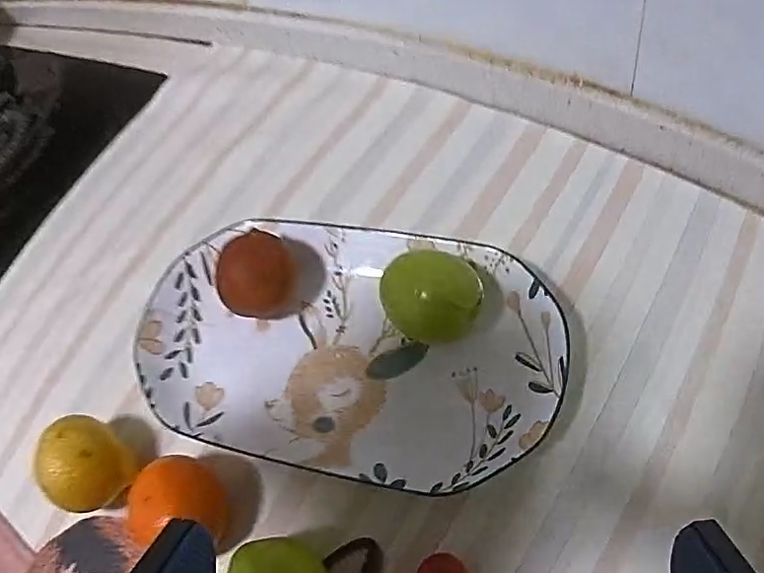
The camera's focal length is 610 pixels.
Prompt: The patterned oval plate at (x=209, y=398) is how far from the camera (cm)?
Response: That's 36.9 cm.

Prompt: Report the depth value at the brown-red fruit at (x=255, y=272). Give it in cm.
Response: It's 35.2 cm away.

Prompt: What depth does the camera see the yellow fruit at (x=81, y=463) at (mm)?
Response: Close to 314 mm.

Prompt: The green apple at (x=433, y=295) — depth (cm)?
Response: The camera is 33.1 cm from the green apple at (x=433, y=295).

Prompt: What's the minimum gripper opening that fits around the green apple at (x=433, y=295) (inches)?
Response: The green apple at (x=433, y=295): about 2.4 in.

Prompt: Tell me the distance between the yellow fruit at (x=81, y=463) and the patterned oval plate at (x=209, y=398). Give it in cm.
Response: Somewhere around 9.3 cm.

